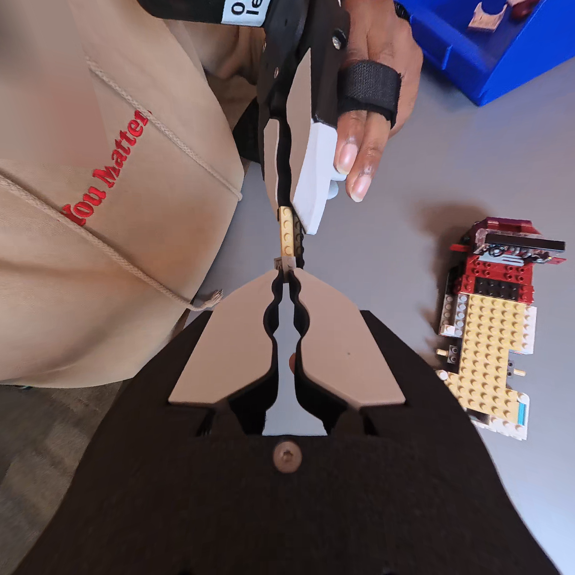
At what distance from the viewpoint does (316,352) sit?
7.8cm

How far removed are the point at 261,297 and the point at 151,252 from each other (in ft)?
0.645

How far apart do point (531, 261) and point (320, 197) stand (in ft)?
0.648

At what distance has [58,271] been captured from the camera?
196 mm

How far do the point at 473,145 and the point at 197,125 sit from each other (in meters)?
0.316

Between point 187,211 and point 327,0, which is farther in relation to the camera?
point 187,211

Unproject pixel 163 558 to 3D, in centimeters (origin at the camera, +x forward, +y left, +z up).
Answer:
(3.8, 1.9, -4.2)

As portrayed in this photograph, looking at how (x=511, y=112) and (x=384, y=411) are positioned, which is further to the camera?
(x=511, y=112)

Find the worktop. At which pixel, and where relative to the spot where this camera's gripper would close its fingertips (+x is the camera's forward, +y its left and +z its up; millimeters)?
(389, 249), offset (128, -115, 35)

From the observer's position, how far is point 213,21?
155 millimetres

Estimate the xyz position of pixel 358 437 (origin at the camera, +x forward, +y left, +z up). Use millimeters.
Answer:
(52, -15, -33)

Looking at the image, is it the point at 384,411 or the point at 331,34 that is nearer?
the point at 384,411

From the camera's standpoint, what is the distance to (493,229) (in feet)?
0.705

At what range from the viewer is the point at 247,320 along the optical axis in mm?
91

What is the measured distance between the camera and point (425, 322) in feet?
0.795

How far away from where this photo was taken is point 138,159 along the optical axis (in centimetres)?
22.6

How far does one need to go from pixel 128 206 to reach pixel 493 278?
33.7 cm

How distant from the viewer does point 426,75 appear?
322 mm
